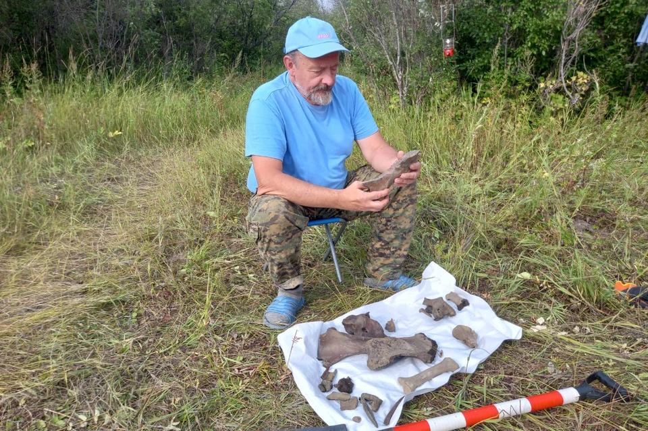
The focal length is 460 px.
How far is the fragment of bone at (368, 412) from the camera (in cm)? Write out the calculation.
Edges: (360, 397), (377, 427)
Actual size ≈ 14.2 cm
Size in pixels = √((377 − 360)² + (427 − 397)²) = 34 px
Distance from the camera = focal length × actual size ÷ size in pixels = 460 × 14.2 ÷ 34 = 192.1 cm
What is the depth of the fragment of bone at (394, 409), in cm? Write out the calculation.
Edges: (403, 396), (386, 425)
Actual size ≈ 13.9 cm
Size in pixels = √((403 − 386)² + (425 − 396)²) = 34 px
Distance from the camera = focal length × actual size ÷ size in pixels = 460 × 13.9 ÷ 34 = 188.1 cm
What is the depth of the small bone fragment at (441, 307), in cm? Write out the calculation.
Edges: (423, 310), (455, 310)
Actual size ≈ 17.5 cm
Size in pixels = 455 − 423 = 32 px
Distance from the camera = focal length × actual size ÷ size in pixels = 460 × 17.5 ÷ 32 = 251.6 cm
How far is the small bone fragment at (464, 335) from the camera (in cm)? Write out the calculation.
Edges: (452, 329), (477, 345)
Actual size ≈ 15.0 cm
Size in pixels = √((477 − 452)² + (345 − 329)²) = 30 px
Distance from the camera = focal length × actual size ÷ size in pixels = 460 × 15.0 ÷ 30 = 230.0 cm
